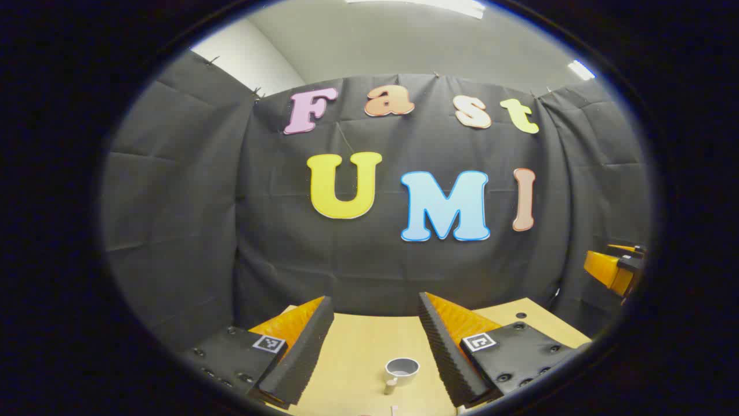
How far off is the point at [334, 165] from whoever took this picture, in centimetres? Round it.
79 centimetres
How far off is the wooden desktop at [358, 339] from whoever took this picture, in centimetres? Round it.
50 centimetres
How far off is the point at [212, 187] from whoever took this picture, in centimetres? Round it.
73 centimetres
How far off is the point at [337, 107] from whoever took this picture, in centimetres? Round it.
83 centimetres
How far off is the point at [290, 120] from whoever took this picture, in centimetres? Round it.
86 centimetres
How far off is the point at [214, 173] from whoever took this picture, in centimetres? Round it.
74 centimetres
